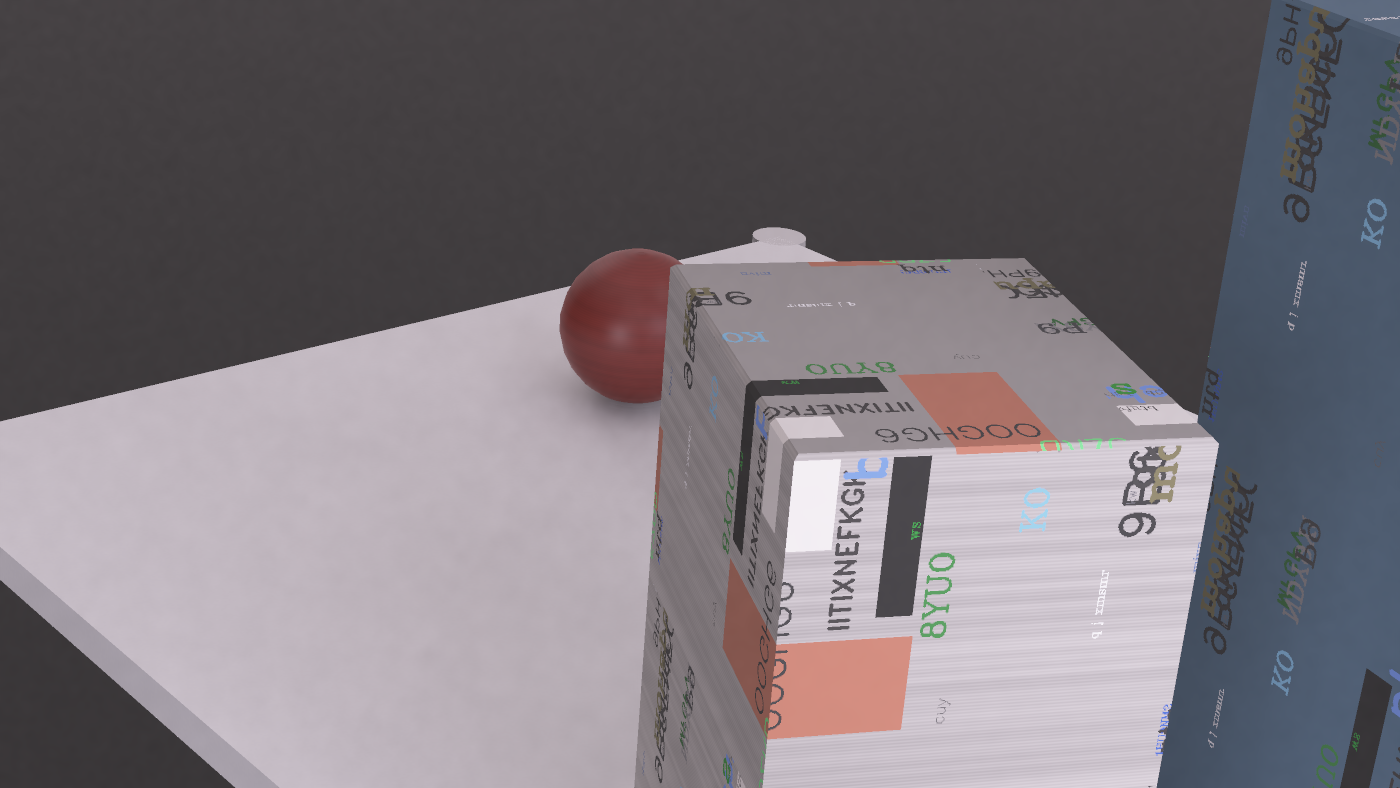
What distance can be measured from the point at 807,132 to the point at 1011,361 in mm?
2615

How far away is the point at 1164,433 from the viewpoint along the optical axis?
0.326m

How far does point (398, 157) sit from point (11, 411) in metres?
0.847

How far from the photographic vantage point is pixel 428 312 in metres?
2.251

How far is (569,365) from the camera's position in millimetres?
633

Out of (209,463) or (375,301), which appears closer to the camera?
(209,463)

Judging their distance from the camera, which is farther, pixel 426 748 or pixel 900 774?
pixel 426 748

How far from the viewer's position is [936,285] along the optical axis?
377 mm

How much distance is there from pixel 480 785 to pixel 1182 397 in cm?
182.8

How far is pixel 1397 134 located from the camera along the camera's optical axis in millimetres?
345

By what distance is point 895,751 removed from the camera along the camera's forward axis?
0.334 m

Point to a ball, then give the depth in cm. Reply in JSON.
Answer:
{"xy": [619, 324], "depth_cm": 58.6}

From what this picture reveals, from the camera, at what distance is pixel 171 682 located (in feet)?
1.515

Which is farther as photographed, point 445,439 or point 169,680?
point 445,439

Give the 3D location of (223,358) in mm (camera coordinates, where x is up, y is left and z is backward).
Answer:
(34, 457, -2105)

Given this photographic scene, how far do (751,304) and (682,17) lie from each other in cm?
316.3

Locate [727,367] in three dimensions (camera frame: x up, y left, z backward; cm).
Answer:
(0.4, -0.4, -34.3)

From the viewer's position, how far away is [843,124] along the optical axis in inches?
117.51
